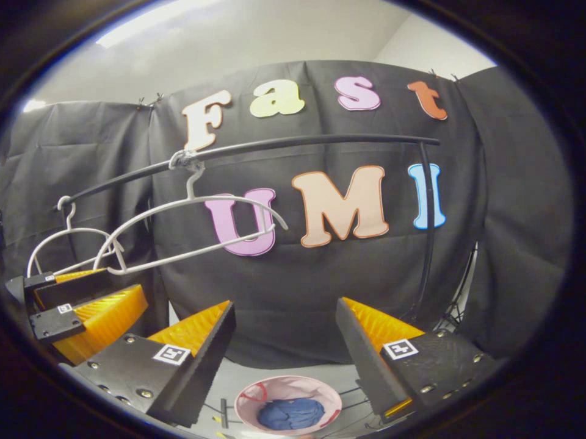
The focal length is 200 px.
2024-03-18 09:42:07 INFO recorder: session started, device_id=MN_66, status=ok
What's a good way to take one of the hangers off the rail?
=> Lift its hook up and clear of the rail.
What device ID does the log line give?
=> The log line gives the device ID as MN_66.
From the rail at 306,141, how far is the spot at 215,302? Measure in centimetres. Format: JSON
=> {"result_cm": 82.4}
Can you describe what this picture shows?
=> A gripper with black and orange fingers faces a clothes rail with pale hangers, in front of a dark curtain with colourful letters on it and a pink basin below.
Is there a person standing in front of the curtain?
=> No, nobody is there.
